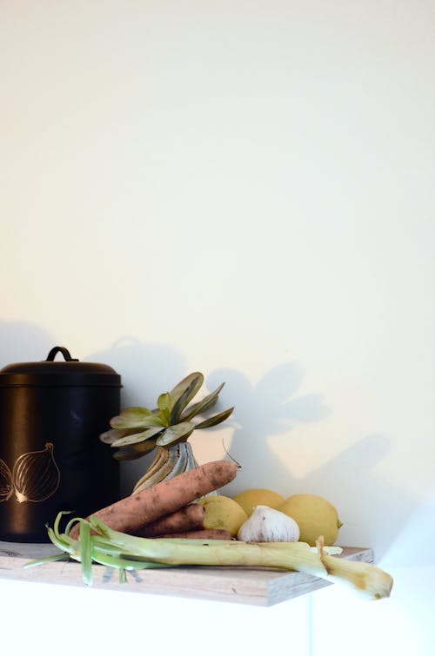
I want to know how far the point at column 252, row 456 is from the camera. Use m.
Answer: About 1.4 metres from the camera.
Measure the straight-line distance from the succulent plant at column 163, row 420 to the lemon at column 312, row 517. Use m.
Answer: About 0.2 metres.
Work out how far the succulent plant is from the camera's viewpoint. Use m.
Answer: 1.3 metres or so.
